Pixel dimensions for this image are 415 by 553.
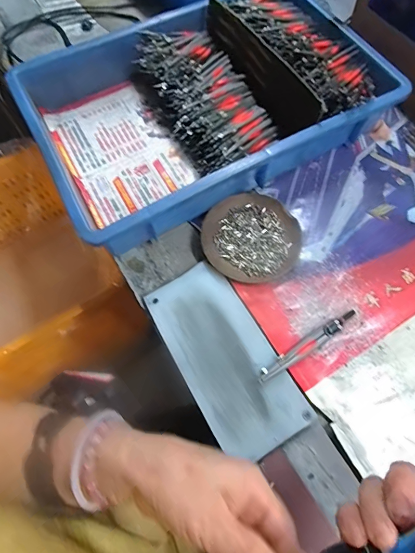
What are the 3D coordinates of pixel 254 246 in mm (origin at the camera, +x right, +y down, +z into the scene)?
(56, -37, 450)

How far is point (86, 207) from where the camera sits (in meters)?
0.458

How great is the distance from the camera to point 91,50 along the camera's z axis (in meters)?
0.496

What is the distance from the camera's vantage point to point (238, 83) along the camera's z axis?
0.500 meters

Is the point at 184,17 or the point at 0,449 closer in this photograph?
the point at 0,449

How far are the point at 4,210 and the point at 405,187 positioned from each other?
740 millimetres

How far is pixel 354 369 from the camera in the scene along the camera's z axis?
40.6 cm

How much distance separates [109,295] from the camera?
0.606 m

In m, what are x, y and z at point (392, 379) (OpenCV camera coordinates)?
(0.191, 0.105, 0.402)

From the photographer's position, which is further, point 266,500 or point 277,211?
point 277,211

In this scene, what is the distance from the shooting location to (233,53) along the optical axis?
1.684 ft

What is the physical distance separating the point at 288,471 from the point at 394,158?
1.337 ft

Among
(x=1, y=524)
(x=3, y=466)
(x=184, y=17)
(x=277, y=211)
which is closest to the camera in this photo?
(x=1, y=524)

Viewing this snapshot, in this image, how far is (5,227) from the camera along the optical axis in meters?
0.827

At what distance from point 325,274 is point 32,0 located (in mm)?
720

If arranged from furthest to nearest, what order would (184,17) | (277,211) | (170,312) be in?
1. (184,17)
2. (277,211)
3. (170,312)

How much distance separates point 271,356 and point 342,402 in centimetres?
8.3

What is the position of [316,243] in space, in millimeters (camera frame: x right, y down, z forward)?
(131, -41, 455)

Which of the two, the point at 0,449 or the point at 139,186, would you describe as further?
the point at 139,186

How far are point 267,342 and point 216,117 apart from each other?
0.917 ft

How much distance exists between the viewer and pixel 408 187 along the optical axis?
1.598ft

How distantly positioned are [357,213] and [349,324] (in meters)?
0.147

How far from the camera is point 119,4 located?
24.95 inches
